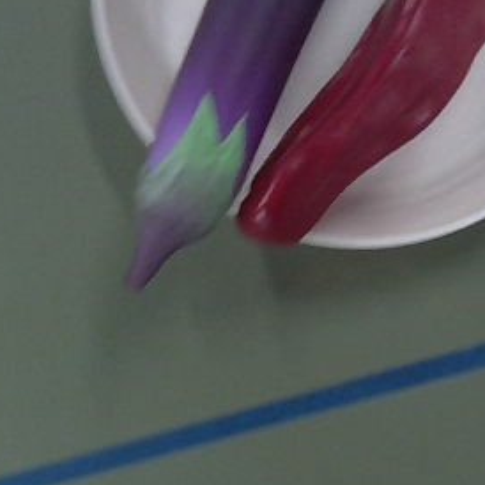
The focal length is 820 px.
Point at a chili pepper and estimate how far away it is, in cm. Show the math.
Position in the image: (409, 61)
Edge pixels: (354, 49), (440, 111)
Size in the image = √((440 - 354)² + (111 - 49)²) = 106 px
Real size ≈ 4.0 cm
Distance from the camera = focal length · real size / size in the image = 820 · 4.0 / 106 = 30.9 cm
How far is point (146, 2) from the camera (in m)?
0.328
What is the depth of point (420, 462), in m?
0.348
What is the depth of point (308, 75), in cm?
33.7
